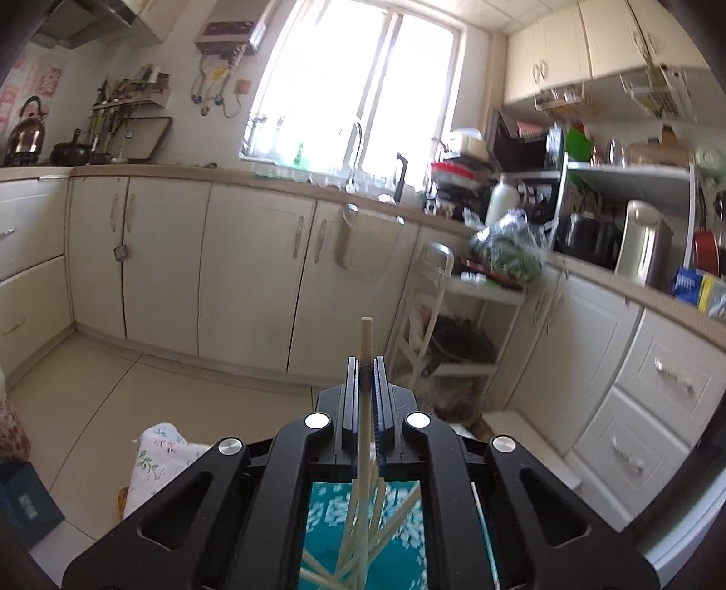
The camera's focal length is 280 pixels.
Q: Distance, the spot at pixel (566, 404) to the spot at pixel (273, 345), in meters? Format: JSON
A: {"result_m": 1.025}
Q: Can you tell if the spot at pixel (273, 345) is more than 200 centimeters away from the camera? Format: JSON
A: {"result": false}
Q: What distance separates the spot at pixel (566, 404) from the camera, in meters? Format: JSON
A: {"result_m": 0.631}
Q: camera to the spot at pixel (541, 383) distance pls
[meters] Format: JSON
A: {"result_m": 0.749}
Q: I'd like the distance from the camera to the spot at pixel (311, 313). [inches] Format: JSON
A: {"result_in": 38.8}
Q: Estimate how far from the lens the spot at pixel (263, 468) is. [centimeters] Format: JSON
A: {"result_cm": 6.3}
